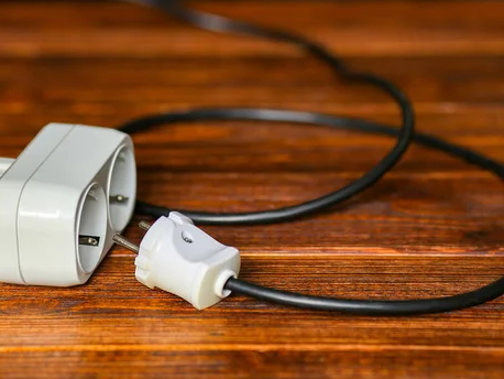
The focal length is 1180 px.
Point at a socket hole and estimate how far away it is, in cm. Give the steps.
Location: (91, 227)
Opposite edges: (87, 271), (96, 184)
Size in pixels = √((96 − 87)² + (271 − 184)²) = 87 px
Physical size ≈ 3.9 cm
Depth = focal length × physical size / size in pixels = 1180 × 3.9 / 87 = 52.9 cm
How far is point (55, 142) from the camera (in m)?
0.526
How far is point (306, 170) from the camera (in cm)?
63.3
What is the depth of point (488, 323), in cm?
50.0
